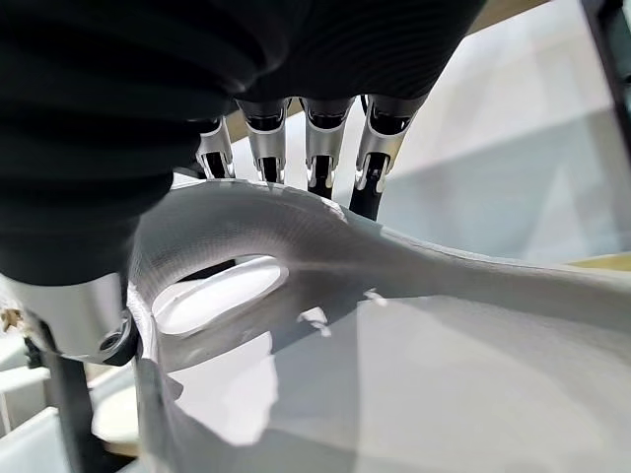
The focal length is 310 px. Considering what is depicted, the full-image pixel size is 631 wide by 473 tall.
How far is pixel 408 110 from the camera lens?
112 millimetres

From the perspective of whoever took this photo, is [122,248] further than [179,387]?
No

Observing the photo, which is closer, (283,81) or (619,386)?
(283,81)

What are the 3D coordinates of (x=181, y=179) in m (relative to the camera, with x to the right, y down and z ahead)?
(-0.044, -0.026, 0.114)

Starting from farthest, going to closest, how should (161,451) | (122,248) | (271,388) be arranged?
(271,388), (161,451), (122,248)

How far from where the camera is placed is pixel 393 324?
0.488 ft

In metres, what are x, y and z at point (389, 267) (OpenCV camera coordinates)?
(0.043, 0.008, 0.150)

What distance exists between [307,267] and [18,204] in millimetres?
124

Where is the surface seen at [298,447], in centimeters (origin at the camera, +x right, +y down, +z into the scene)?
(-0.1, 7.0, 11.1)

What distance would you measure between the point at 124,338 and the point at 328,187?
0.106 metres

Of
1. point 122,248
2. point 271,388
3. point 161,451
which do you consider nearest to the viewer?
point 122,248

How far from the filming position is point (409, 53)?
67mm

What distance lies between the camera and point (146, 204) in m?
0.059

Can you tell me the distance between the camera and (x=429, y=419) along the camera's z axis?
4.50 inches

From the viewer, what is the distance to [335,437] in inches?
4.49

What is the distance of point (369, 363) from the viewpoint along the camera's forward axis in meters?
0.135

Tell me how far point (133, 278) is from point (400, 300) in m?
0.123

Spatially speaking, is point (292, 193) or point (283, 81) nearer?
point (283, 81)

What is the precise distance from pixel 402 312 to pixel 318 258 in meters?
0.049

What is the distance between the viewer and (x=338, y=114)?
12.2 centimetres

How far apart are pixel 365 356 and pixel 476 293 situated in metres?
0.059

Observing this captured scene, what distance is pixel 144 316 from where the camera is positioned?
0.114 m

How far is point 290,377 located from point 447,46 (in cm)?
12.7
